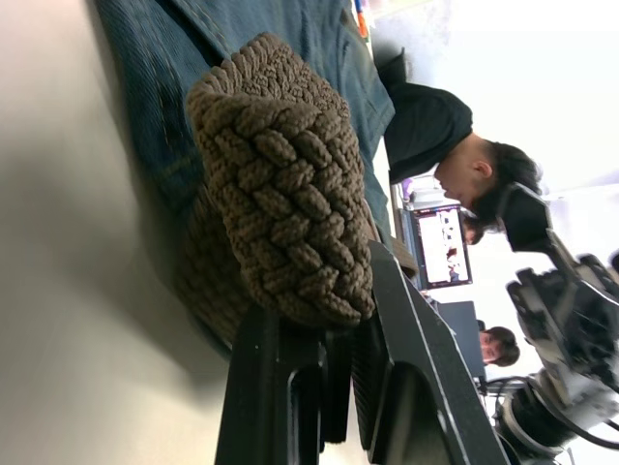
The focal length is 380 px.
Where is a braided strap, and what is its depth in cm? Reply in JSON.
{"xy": [276, 139], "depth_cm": 5.7}
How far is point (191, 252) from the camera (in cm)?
10.3
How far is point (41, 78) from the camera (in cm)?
8.5
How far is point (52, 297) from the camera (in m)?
0.079
